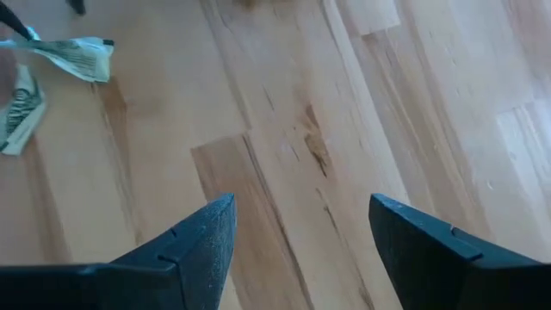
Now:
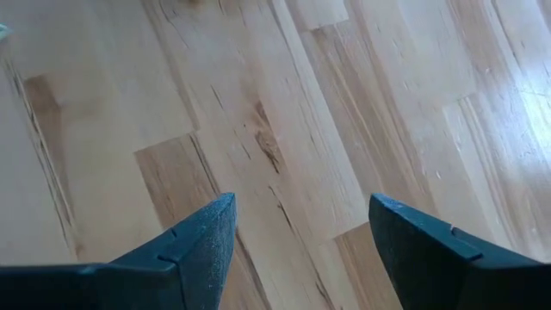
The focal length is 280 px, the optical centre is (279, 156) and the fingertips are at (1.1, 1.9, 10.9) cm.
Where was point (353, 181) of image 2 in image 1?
[399, 186]
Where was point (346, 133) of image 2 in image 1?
[394, 138]
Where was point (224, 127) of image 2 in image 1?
[275, 129]
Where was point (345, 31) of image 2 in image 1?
[396, 36]
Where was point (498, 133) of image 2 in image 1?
out of view
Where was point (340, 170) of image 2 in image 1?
[387, 175]
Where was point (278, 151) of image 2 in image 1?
[326, 155]
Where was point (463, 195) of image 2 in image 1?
[516, 206]
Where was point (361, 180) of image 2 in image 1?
[407, 185]
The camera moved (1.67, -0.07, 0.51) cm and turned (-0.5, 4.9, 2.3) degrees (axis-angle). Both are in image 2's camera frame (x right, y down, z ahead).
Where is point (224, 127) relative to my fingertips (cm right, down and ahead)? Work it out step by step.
Match in image 1: (275, 129)
Lens distortion: small
Corrected for the turn = (275, 129) rotated by (0.5, -4.9, -2.3) degrees = (250, 127)
Parallax in x = 250 - 224 = 26 px
Pixels from centre = 250 - 279 = -29 px
Depth = (focal length * move right - pixels from centre * move ahead) / parallax = (280 * 1.67 - (-29) * 0.51) / 26 = (467.6 - (-14.79)) / 26 = 482.39 / 26 = 18.6 cm
Right of the camera = (x - centre x) * depth / focal length = (224 - 279) * 18.6 / 280 = -3.7 cm
Down from the camera = (y - centre y) * depth / focal length = (127 - 156) * 18.6 / 280 = -1.9 cm
Offset = (right, down, depth) - fingertips = (-3.7, -1.9, 18.6) - (1.1, 1.9, 10.9) = (-4.8, -3.8, 7.7) cm
Would closing now pinch that exact spot? no
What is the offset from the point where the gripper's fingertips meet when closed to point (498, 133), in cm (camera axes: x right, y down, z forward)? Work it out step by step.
Match in image 1: out of view, so can't triangulate
Estimated depth ~ 22.5 cm
Right of the camera ~ 17.9 cm
Down from the camera ~ -1.9 cm
Offset = (right, down, depth) - fingertips = (17.9, -1.9, 22.5) - (1.1, 1.9, 10.9) = (16.8, -3.8, 11.6) cm
Would closing now pinch that exact spot? no
